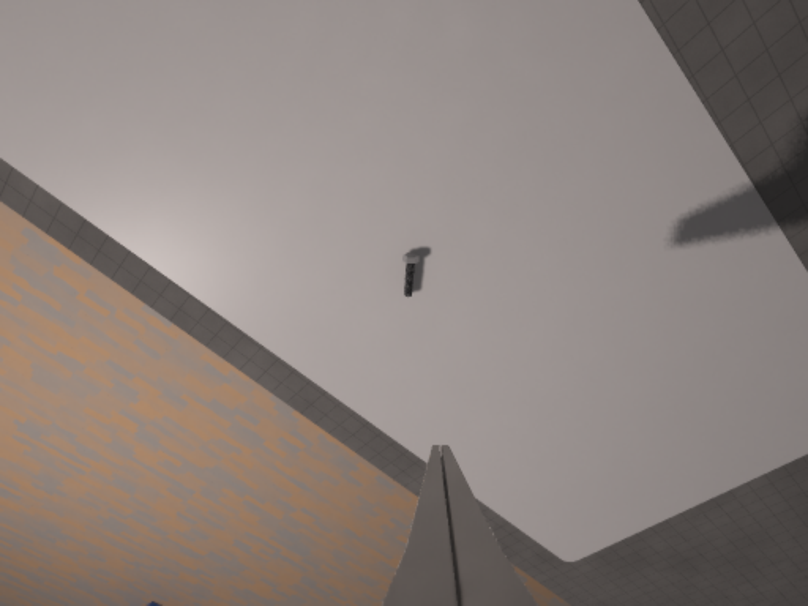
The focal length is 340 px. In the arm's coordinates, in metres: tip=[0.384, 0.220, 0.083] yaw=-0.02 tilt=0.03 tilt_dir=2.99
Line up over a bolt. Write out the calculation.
Bolt: pixel (409, 272)
Where the gripper would land: (429, 311)
Error right in the image ≈ -0.014 m
Error up in the image ≈ 0.033 m
Image right, in the arm's axes = (cos(yaw), sin(yaw)) = (cos(-0.02), sin(-0.02)) = (1.000, -0.020)
Image up, in the arm's axes = (-sin(yaw), cos(yaw)) = (0.020, 1.000)
Move = error right * image right + error up * image up = -0.014 * (1.000, -0.020) + 0.033 * (0.020, 1.000) = (-0.013, 0.033) m
New position = tip + move = (0.384, 0.220) + (-0.013, 0.033) = (0.371, 0.253) m
Distance to move = sqrt((-0.013)^2 + 0.033^2) = 0.035 m
Lined up before the move (within 0.02 m)? 0.035 >= 0.02, so no
